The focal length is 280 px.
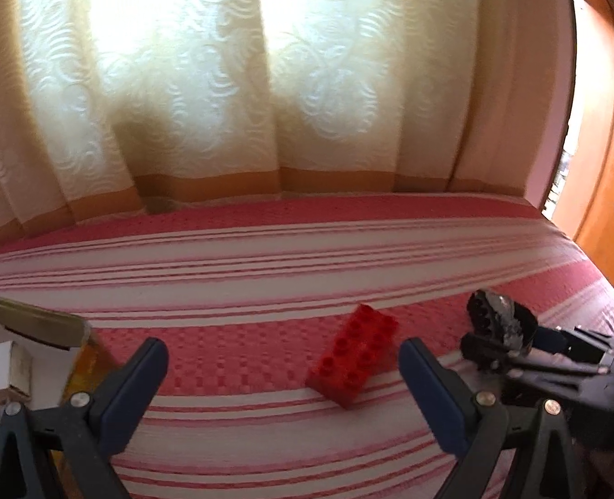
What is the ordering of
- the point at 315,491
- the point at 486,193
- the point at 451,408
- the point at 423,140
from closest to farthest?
the point at 451,408, the point at 315,491, the point at 423,140, the point at 486,193

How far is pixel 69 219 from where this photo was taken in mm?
243

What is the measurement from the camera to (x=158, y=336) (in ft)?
0.543

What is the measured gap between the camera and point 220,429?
0.123 m

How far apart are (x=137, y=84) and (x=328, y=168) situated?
0.238m

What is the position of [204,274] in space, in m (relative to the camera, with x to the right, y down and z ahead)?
(-0.085, 0.020, 0.218)

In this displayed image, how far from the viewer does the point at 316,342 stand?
7.00 inches

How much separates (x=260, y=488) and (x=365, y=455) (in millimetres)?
58

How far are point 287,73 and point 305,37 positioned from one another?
4.5 centimetres

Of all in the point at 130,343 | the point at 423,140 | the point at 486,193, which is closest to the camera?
the point at 130,343

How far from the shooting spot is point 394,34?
21.4 centimetres

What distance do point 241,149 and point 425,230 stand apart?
22.1 cm

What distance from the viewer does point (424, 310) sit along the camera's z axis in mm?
207

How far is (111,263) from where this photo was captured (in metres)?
0.216

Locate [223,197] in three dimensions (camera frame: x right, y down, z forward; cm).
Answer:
(-9.3, -5.9, 30.1)

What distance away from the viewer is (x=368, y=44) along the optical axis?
0.220 metres

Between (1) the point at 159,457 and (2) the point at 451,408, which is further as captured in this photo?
(1) the point at 159,457

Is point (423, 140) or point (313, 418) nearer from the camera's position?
point (313, 418)

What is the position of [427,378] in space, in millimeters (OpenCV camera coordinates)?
(43, 44, 83)

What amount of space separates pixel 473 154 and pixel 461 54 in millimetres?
154

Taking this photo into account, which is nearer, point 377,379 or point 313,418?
point 313,418

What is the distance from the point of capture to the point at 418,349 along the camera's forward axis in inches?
3.79

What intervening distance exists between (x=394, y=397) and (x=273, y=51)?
31.3cm
